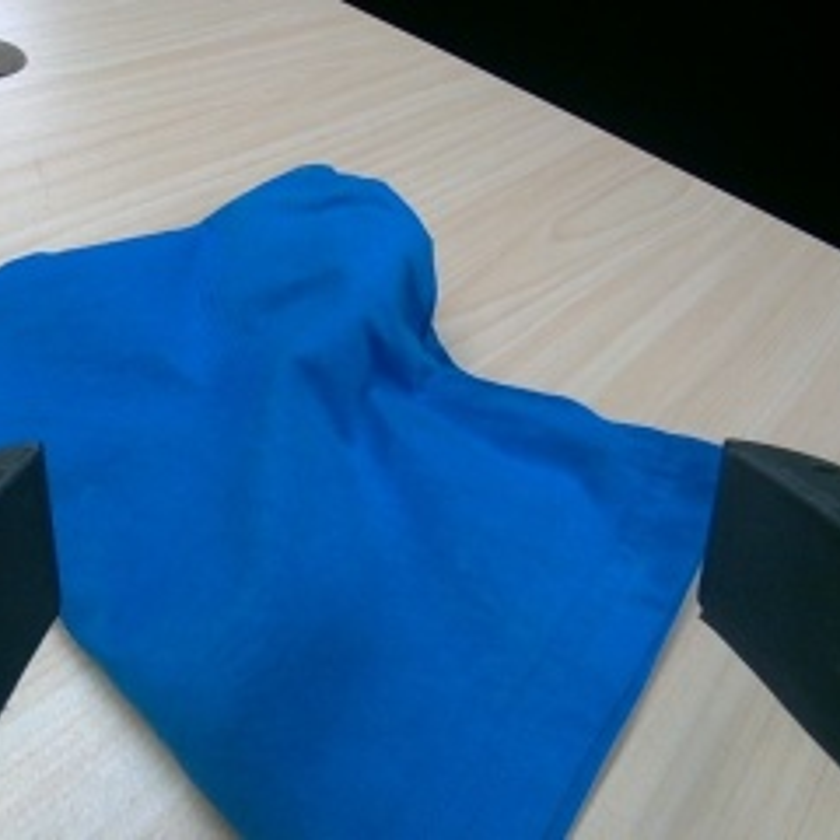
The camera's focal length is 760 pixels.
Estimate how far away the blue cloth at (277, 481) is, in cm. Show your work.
Actual span: about 20.2 cm
Edge pixels: (5, 266), (612, 745)
Span in the image = sqrt((612 - 5)^2 + (745 - 266)^2) = 773 px
Depth = focal length * actual span / span in the image = 760 * 20.2 / 773 = 19.9 cm
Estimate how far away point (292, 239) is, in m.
0.237
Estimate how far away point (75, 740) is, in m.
0.162
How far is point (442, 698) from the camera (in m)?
0.164
